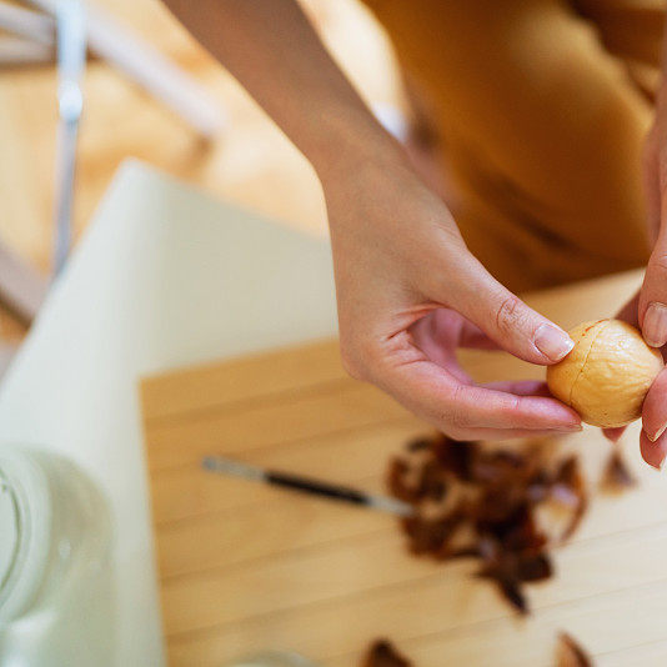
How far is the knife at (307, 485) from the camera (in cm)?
63.8
